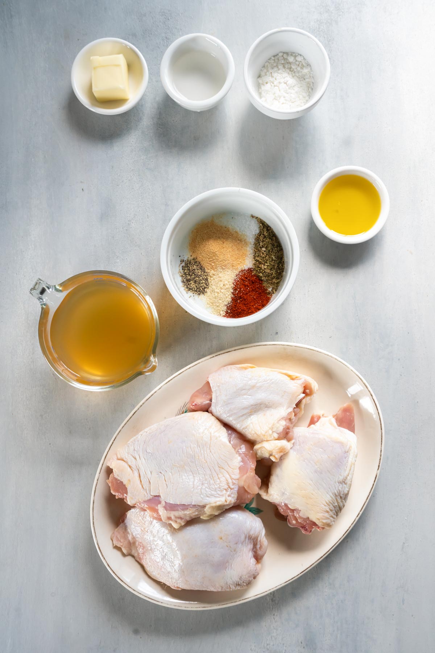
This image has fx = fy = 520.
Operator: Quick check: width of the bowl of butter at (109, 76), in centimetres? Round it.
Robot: 7 centimetres
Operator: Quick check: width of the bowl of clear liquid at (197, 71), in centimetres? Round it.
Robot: 7 centimetres
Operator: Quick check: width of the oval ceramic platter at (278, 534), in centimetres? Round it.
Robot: 28 centimetres
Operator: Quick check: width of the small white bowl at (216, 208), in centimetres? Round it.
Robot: 12 centimetres
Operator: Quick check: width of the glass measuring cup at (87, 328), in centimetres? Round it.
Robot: 10 centimetres
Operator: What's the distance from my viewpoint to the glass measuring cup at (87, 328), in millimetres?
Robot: 436 millimetres
